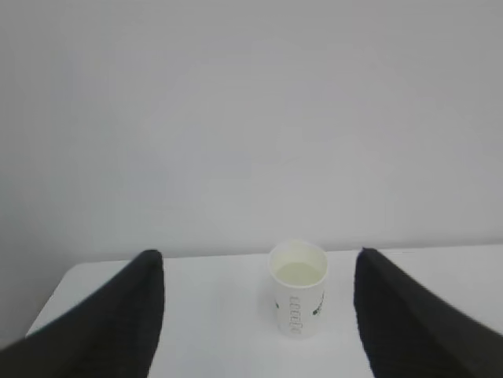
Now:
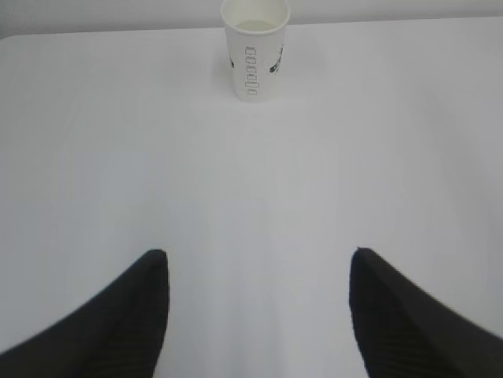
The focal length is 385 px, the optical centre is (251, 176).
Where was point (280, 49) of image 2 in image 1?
[322, 295]
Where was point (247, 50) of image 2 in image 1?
[291, 298]
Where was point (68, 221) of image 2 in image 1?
out of view
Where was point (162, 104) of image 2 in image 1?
[209, 340]
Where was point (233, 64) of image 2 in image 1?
[277, 306]
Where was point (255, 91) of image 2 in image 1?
[299, 330]
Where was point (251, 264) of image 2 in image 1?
out of view
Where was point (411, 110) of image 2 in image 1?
hidden
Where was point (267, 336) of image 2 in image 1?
out of view
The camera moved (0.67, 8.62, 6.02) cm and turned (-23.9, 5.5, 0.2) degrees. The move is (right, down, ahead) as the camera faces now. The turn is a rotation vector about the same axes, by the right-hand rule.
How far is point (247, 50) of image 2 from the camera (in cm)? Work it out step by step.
Match in image 1: (291, 298)
Lens distortion: small
Without the rotation = (291, 298) rotated by (23.9, -5.5, -0.2) degrees = (253, 133)
Shift in y = 133 - 50 = 83 px
Pixels from centre = 133 - 176 = -43 px
Depth = (focal length · move down - pixels from centre · move ahead) / shift = (385 · 8.62 - (-43) · 6.02) / 83 = (3318.7 - (-258.86)) / 83 = 3577.56 / 83 = 43.1 cm
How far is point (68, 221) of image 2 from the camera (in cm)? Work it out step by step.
Match in image 1: out of view, so can't triangulate
Estimated depth ≈ 40.7 cm
